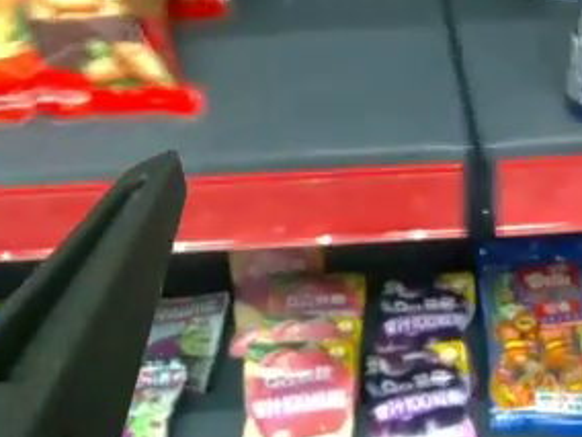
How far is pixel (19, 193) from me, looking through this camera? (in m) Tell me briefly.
Pixel (19, 193) sits 0.369 metres from the camera.

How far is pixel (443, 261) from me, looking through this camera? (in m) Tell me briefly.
Pixel (443, 261) sits 0.770 metres from the camera.

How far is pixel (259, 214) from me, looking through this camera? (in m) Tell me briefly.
Pixel (259, 214) sits 0.356 metres from the camera.

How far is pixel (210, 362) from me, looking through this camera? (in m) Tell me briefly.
Pixel (210, 362) sits 0.734 metres from the camera.

